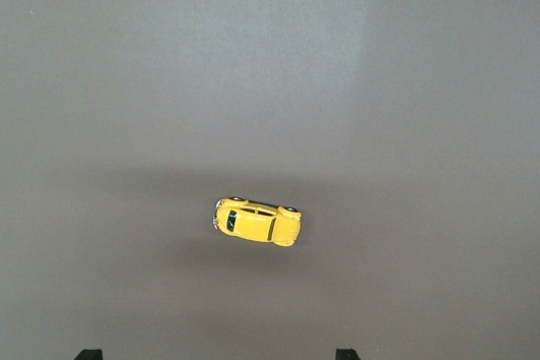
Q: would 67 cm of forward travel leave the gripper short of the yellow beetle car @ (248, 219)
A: no
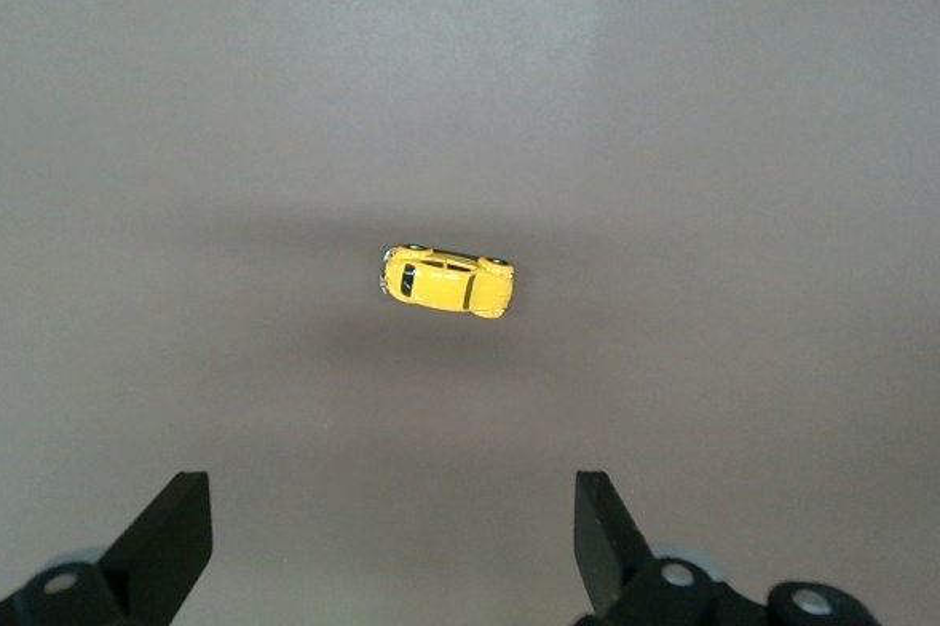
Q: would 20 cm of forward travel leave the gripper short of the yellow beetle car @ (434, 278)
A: yes
